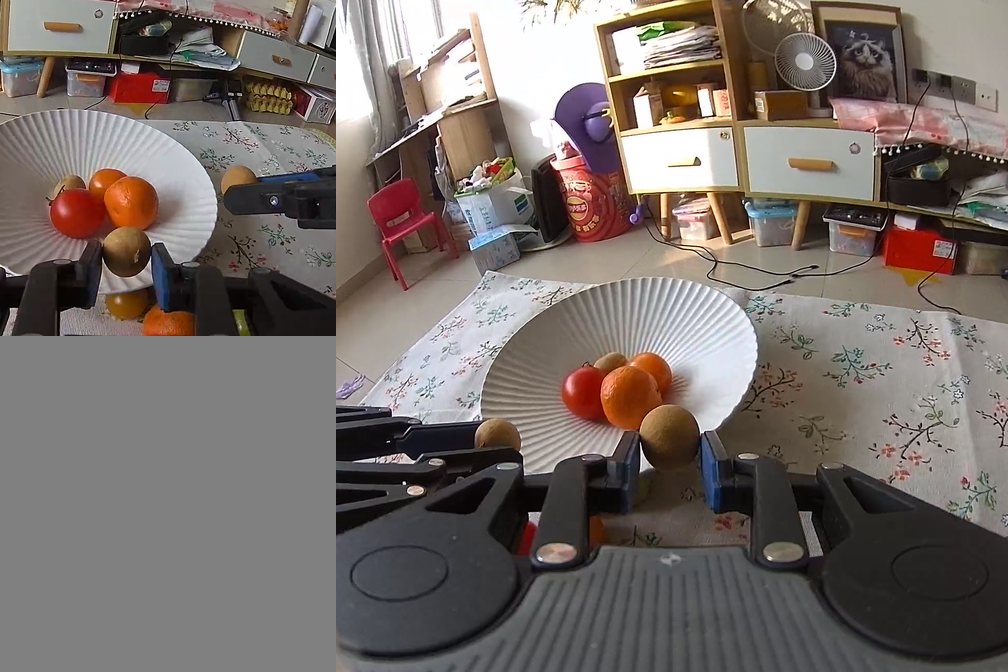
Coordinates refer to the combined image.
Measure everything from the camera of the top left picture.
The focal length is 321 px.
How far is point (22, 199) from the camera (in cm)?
25.3
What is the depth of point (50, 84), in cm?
119.8
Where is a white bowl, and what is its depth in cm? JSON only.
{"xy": [7, 183], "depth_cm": 25.4}
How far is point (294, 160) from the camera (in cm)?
41.4
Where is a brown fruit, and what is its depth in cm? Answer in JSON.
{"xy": [126, 251], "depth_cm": 14.5}
